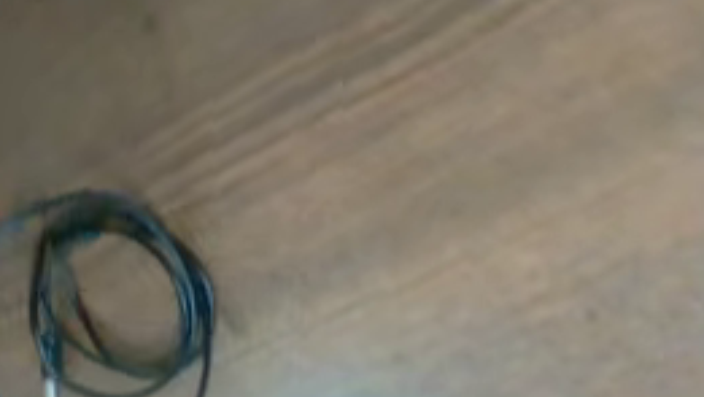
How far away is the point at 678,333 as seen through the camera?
324 mm

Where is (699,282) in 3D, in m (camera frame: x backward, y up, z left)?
(-0.317, -0.029, -0.121)

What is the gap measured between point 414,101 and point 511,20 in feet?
0.15

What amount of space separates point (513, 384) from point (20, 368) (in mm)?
248

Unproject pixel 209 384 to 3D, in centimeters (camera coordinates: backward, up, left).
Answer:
(-40.0, -8.5, 6.6)

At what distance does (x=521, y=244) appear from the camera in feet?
1.10

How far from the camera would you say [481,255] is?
1.117ft

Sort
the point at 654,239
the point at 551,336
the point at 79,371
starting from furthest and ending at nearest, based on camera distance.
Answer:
the point at 79,371
the point at 551,336
the point at 654,239

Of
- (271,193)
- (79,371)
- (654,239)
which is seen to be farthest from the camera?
(79,371)

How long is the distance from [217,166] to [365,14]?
0.09 metres

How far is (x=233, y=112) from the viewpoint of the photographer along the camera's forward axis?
14.12 inches

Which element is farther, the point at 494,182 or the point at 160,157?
the point at 160,157

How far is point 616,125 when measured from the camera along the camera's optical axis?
31.1cm

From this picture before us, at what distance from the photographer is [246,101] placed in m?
0.35

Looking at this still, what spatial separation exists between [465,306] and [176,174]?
0.439 ft

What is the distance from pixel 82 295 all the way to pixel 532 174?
0.720 ft

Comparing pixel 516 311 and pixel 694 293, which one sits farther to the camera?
pixel 516 311

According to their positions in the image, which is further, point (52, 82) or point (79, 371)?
point (79, 371)

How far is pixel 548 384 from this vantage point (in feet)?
1.14

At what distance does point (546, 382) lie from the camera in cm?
34.6

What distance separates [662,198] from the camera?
313 mm

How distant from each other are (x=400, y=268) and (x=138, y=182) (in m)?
0.12

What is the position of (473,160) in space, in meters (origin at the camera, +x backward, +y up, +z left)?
(-0.331, 0.014, -0.045)
